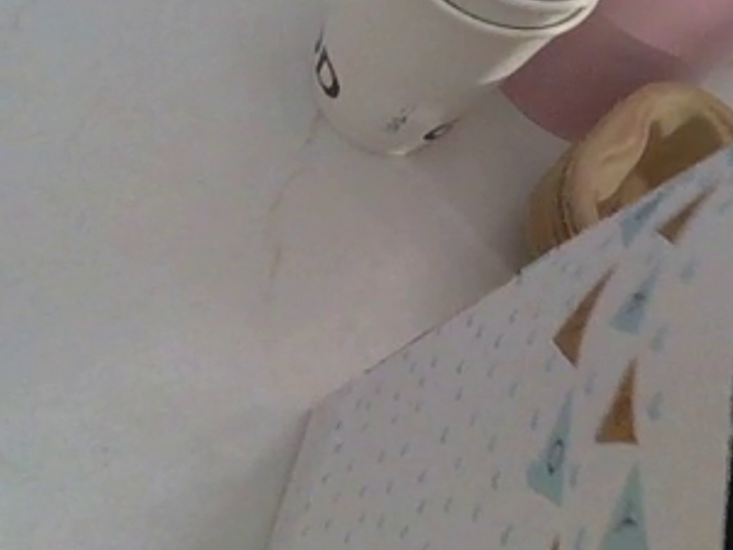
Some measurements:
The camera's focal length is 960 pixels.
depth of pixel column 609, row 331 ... 0.133 m.
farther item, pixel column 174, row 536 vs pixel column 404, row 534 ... Pixel column 174, row 536.
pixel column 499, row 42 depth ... 0.318 m.
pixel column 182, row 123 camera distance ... 0.381 m.
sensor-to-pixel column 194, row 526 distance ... 0.326 m.
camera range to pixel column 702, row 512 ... 0.088 m.
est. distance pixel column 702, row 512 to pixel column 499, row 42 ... 0.251 m.
